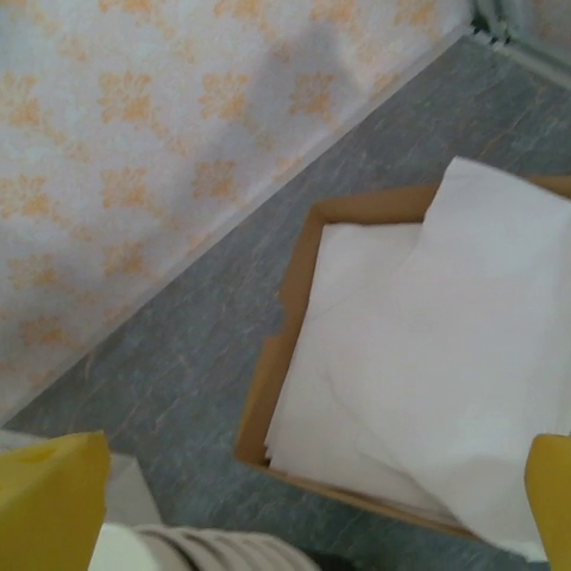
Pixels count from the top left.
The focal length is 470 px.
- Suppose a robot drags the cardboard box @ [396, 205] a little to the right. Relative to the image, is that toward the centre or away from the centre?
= away from the centre
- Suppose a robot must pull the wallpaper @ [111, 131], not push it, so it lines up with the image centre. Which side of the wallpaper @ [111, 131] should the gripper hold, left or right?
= right
